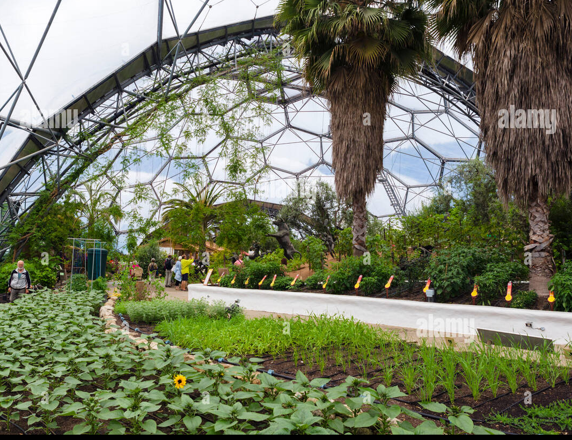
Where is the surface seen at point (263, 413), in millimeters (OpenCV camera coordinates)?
(-149, 1271, 2684)

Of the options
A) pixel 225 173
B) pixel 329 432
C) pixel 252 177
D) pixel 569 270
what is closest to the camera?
pixel 329 432

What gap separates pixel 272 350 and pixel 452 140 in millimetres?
29732

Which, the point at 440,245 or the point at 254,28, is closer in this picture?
the point at 440,245

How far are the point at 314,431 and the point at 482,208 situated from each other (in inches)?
468

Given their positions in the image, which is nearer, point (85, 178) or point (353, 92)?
point (353, 92)

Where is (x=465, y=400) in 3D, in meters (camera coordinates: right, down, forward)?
(1.47, 1.48, 3.34)

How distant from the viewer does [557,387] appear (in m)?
3.54

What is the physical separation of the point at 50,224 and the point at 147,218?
414cm

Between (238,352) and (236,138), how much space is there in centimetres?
1055

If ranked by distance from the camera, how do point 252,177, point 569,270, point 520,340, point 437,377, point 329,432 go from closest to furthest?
point 329,432, point 437,377, point 520,340, point 569,270, point 252,177

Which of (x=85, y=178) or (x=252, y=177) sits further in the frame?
(x=85, y=178)

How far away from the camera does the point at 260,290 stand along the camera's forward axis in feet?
32.6

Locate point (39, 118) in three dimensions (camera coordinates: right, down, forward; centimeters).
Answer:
(-959, -395, 1574)

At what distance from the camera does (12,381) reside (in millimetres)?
3049

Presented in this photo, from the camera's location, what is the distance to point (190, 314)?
756cm

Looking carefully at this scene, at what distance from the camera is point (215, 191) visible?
2460 cm

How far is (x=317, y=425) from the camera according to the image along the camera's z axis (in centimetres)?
230

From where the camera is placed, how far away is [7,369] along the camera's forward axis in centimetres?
339

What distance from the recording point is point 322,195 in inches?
846

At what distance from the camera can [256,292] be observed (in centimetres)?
994

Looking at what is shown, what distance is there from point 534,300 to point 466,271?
48.4 inches

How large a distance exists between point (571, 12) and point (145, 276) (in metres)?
18.3
